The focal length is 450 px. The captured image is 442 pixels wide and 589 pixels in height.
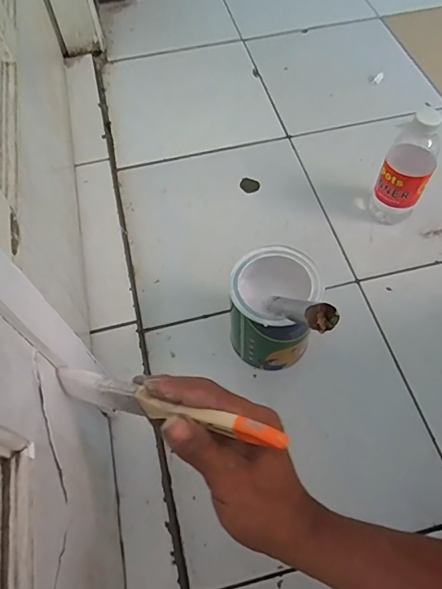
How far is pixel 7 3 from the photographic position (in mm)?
547

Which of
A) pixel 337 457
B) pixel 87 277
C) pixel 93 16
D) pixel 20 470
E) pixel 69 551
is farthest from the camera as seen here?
pixel 93 16

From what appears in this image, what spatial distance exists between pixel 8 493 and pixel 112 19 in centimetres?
105.6

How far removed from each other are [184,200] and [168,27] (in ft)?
1.803

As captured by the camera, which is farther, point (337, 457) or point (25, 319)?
point (337, 457)

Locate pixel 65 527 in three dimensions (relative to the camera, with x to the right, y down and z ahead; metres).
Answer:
(-0.106, 0.159, 0.303)

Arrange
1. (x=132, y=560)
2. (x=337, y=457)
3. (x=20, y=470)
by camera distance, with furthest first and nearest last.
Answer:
(x=337, y=457), (x=132, y=560), (x=20, y=470)

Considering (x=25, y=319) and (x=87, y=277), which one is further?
(x=87, y=277)

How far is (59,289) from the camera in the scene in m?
0.461

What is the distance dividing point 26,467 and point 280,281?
1.108ft

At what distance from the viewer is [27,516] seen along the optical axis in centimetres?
25.9

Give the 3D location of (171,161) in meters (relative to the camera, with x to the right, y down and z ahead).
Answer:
(-0.082, -0.222, 0.741)

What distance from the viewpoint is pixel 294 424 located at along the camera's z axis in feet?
1.713

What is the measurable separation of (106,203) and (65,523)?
475 millimetres

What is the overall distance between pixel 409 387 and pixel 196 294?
291mm

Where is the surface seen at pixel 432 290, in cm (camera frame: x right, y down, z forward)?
(28.5, -0.5, 59.8)

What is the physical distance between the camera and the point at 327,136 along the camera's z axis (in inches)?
29.83

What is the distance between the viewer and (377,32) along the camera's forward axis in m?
0.910

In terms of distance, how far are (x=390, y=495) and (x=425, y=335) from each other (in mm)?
201

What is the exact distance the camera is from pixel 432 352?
1.827 ft

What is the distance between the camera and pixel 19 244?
0.361 meters

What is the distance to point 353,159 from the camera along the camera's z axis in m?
0.738

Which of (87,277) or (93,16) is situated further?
(93,16)
